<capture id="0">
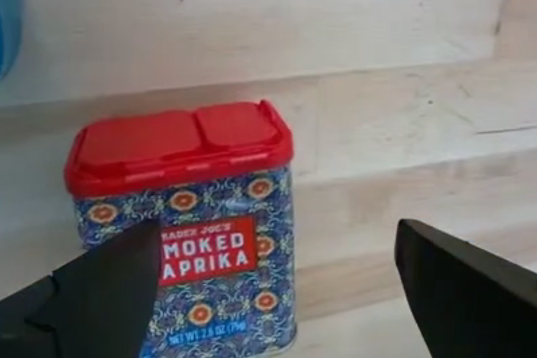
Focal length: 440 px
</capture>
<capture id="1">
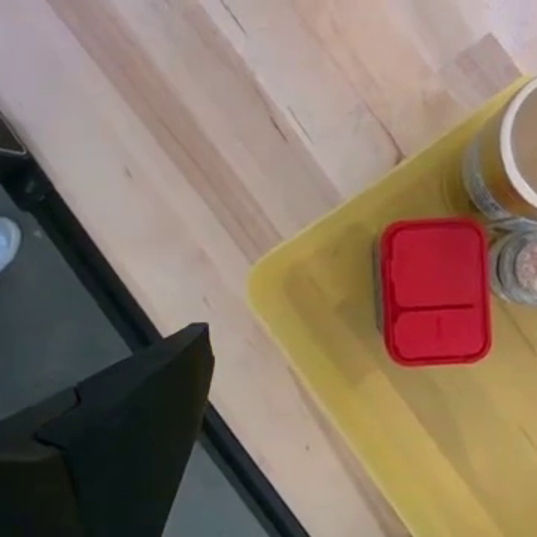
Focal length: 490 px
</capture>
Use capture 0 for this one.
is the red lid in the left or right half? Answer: left
